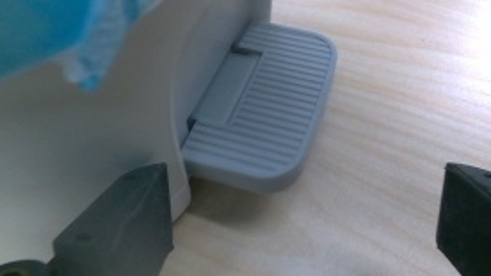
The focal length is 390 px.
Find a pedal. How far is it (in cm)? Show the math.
Pixel: (265, 109)
Edge pixels: (209, 89), (317, 125)
Size in pixels = sqrt((317 - 209)**2 + (125 - 89)**2) = 114 px
Real size ~ 4.0 cm
Distance from the camera = focal length * real size / size in pixels = 390 * 4.0 / 114 = 13.7 cm
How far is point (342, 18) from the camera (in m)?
0.200
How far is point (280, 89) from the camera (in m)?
0.136
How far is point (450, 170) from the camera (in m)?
0.093
